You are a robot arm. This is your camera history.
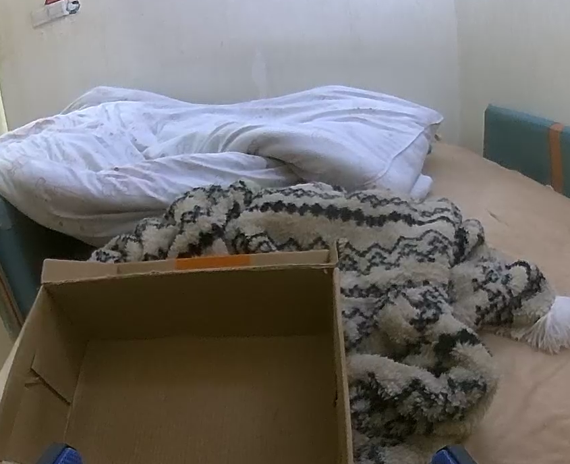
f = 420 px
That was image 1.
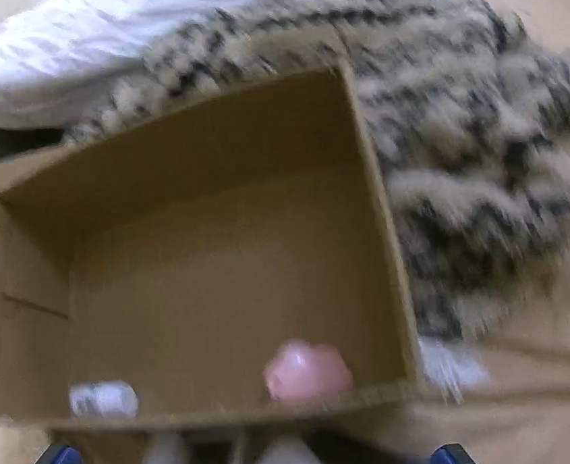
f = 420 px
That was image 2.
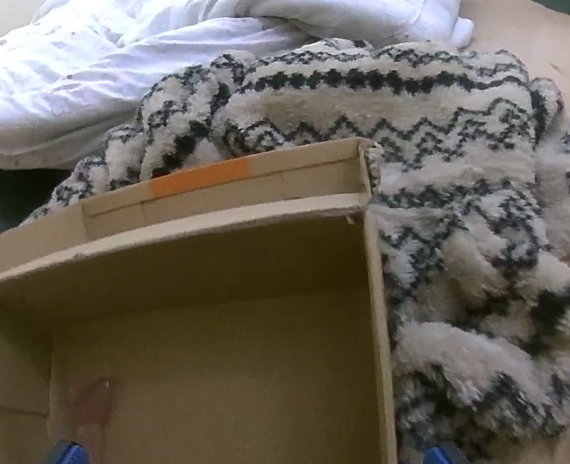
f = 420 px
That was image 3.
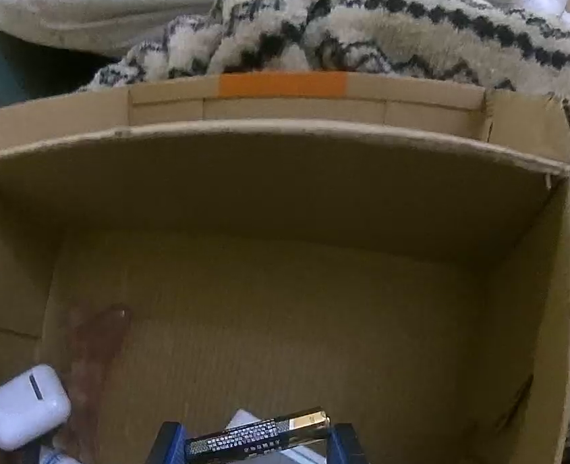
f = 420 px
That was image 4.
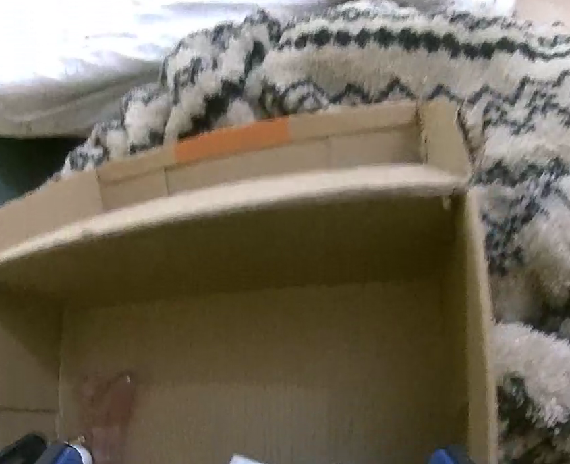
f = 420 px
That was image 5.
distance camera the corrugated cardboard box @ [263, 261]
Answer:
20.4 centimetres
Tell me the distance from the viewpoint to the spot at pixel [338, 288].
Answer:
23.4 centimetres
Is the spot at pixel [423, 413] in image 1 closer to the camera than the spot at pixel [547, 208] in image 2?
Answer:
Nope
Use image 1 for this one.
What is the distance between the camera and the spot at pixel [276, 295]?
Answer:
36.3 centimetres
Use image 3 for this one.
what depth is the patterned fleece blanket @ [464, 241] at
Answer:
25.3 centimetres
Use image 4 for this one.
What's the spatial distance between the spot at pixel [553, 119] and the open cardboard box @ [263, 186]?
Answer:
11.8 centimetres
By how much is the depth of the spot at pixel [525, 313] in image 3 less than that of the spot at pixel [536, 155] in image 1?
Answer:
101.2 centimetres
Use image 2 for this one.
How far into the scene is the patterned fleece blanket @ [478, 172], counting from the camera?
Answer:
27.4 centimetres
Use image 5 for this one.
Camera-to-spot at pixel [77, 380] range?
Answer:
26.1 centimetres
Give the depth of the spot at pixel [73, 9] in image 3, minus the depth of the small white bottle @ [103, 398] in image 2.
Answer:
68.6 centimetres
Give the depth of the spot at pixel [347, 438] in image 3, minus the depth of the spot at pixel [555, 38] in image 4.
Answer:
-6.8 centimetres
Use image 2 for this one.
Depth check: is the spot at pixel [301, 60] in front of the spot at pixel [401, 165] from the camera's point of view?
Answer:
Nope
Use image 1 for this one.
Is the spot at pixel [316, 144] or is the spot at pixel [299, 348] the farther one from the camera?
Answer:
The spot at pixel [316, 144]
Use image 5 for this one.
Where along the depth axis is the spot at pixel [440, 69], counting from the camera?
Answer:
32.6 centimetres
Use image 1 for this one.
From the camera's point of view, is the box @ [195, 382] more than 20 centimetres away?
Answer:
Yep
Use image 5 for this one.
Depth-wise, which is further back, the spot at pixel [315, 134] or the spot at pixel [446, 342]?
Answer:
The spot at pixel [315, 134]
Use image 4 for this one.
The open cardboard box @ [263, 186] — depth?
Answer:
17.2 centimetres
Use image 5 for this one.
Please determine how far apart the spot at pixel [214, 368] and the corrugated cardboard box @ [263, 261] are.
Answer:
8.0 centimetres
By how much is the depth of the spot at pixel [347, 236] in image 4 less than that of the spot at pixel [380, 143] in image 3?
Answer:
17.2 centimetres
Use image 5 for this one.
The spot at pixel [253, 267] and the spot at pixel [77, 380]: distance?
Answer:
16.8 centimetres
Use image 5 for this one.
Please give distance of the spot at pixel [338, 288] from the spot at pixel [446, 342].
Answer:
6.7 centimetres
